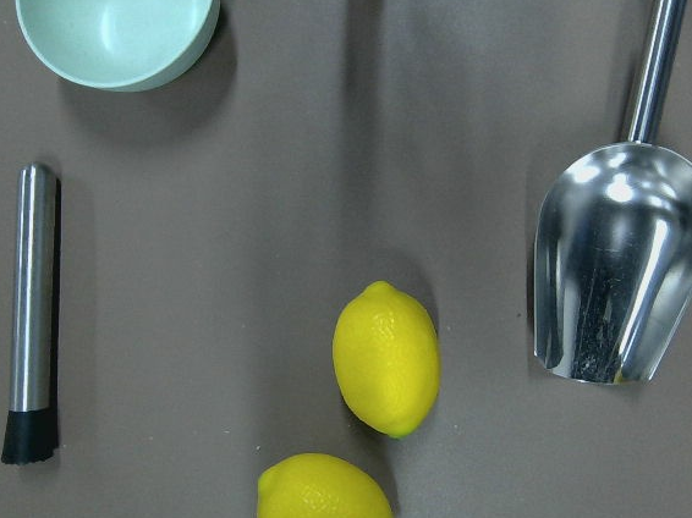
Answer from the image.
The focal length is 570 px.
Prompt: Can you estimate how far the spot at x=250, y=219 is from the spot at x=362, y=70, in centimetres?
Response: 12.9 centimetres

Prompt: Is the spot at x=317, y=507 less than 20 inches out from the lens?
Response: Yes

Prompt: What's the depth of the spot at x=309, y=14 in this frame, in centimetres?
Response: 39.6 centimetres

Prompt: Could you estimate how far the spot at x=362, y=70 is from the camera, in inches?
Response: 15.3 inches

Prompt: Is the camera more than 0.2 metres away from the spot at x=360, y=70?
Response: Yes

